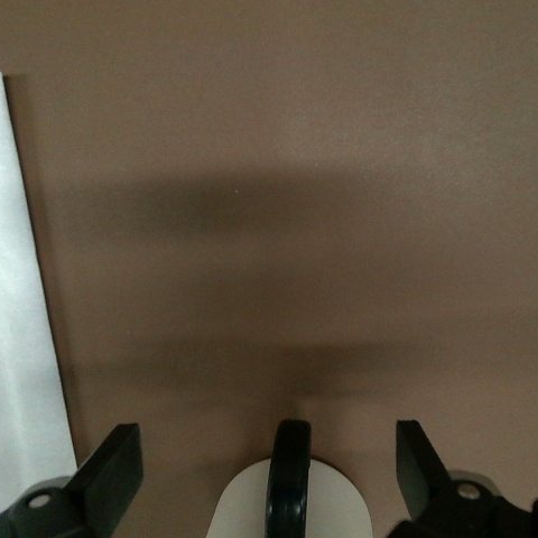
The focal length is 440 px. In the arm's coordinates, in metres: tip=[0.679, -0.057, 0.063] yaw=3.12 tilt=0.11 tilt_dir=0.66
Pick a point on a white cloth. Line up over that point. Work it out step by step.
White cloth: at (2, 428)
Going straight down, the gripper lands at: (288, 355)
Error right in the picture: about -0.171 m
Error up in the picture: about -0.048 m
Picture right, in the arm's axes = (cos(yaw), sin(yaw)) = (cos(3.12), sin(3.12)) = (-1.000, 0.022)
Picture up, in the arm's axes = (-sin(yaw), cos(yaw)) = (-0.022, -1.000)
Move = error right * picture right + error up * picture up = -0.171 * (-1.000, 0.022) + (-0.048) * (-0.022, -1.000) = (0.172, 0.044) m
Goal = tip + move = (0.679, -0.057) + (0.172, 0.044) = (0.851, -0.013) m
Length of the move = sqrt(0.172^2 + 0.044^2) = 0.178 m
Lined up before the move (within 0.02 m)? 0.178 >= 0.02, so no
